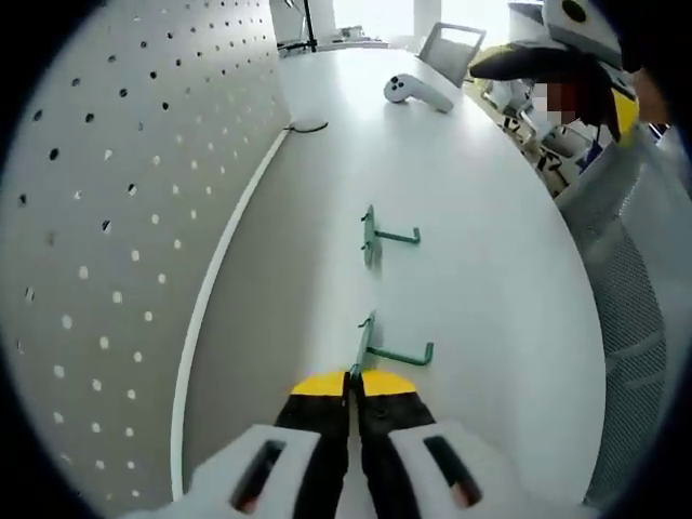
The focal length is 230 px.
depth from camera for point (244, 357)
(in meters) 0.130
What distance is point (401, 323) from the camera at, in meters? 0.137
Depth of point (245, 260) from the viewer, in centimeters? 17.0
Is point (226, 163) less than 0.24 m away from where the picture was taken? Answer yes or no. Yes
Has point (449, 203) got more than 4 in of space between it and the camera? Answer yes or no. Yes
